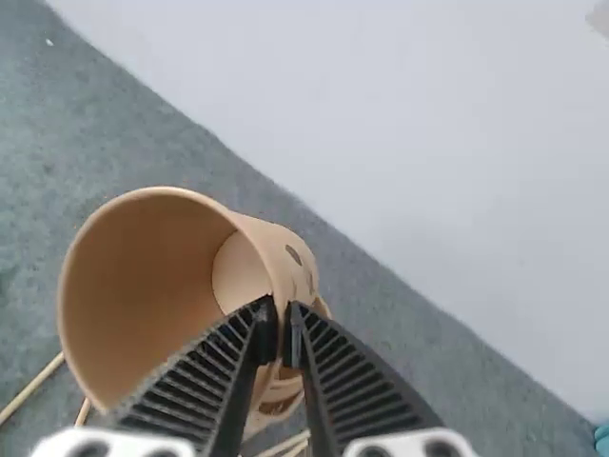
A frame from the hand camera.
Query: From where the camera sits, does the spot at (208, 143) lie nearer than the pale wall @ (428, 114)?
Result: no
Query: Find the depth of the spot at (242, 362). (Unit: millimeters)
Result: 97
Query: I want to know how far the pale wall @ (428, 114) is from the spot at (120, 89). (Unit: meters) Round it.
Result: 0.39
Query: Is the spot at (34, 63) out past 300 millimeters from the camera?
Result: yes
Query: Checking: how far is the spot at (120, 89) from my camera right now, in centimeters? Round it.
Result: 55
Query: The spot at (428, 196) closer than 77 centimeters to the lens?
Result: yes
